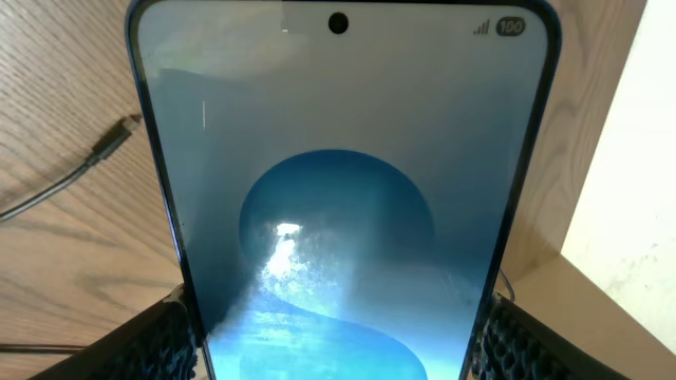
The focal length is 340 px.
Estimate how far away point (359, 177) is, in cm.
7.3
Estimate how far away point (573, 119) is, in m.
0.428
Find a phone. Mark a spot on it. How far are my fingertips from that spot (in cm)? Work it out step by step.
Where the fingertips would meet: at (337, 311), depth ≈ 9.5 cm
Phone: at (343, 112), depth ≈ 6.7 cm
Ahead = object depth - fingertip depth = 6.7 - 9.5 = -2.8 cm
Right of the fingertips ≈ 0.2 cm
Down from the fingertips ≈ -4.9 cm
Total distance = √(ahead² + right² + down²) = √((-2.8)² + 0.2² + (-4.9)²) = 5.6 cm
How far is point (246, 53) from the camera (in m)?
0.063
